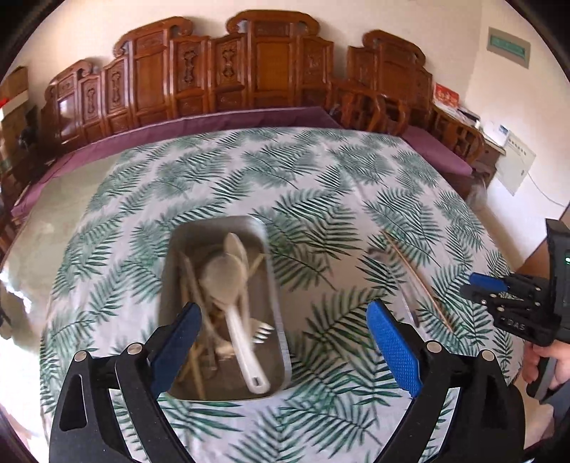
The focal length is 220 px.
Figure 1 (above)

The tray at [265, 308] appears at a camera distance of twenty-five centimetres.
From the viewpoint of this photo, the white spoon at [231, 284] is twenty-five centimetres away.
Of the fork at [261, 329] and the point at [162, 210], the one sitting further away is the point at [162, 210].
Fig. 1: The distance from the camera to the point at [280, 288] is twenty-seven centimetres.
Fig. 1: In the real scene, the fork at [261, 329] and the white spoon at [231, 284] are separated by seven centimetres, point to point.
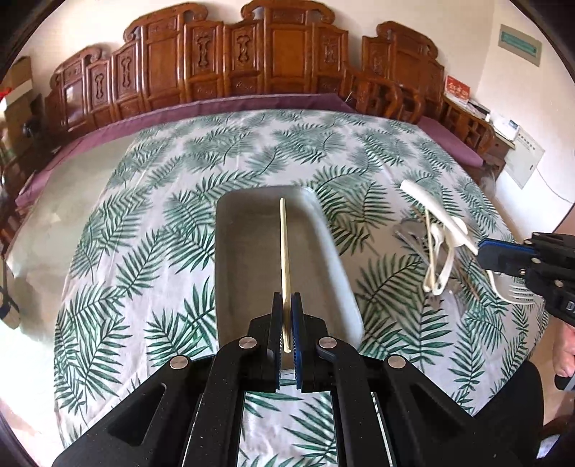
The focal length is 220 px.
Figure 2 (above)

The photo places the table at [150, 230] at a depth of twenty-nine centimetres.
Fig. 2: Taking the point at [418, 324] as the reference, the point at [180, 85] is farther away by sixty-six centimetres.
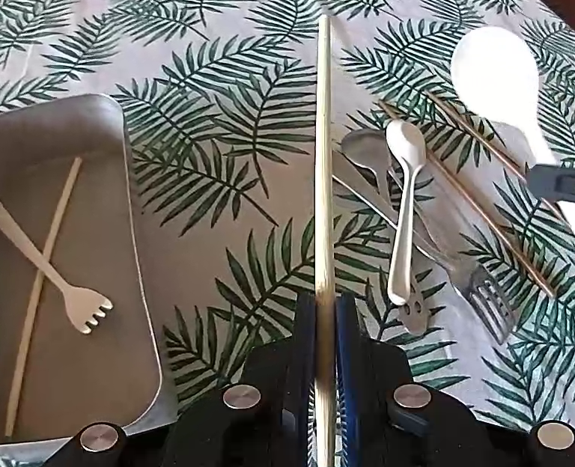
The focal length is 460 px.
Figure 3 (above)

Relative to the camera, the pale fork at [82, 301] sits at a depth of twenty-five centimetres.
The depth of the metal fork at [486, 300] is twenty-seven centimetres.
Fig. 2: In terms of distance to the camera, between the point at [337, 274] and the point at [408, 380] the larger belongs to the point at [337, 274].
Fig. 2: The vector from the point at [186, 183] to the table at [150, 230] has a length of eleven centimetres.
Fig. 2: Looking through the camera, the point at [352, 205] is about thirty-four centimetres away.
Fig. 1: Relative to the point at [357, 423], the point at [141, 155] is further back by thirty-two centimetres.
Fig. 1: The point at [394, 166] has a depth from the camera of fifty-one centimetres.
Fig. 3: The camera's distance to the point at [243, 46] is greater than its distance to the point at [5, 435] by nineteen centimetres.
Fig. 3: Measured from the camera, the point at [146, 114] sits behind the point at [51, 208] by five centimetres.
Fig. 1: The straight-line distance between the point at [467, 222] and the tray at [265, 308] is fifty-one centimetres.
